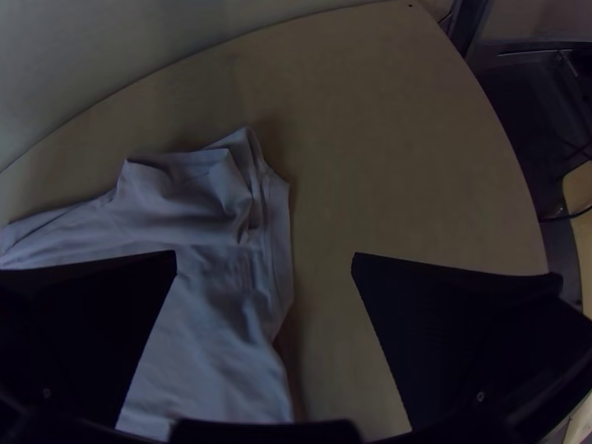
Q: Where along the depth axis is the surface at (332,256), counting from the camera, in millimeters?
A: Looks like 285mm.
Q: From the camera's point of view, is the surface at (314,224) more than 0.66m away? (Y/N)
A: N.
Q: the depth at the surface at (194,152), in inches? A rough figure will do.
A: I'd say 12in.
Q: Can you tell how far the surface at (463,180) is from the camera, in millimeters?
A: Somewhere near 275mm.
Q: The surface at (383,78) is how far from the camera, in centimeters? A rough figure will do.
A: Maybe 31cm.
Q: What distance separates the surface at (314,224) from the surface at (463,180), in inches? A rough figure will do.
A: Estimated: 7in.
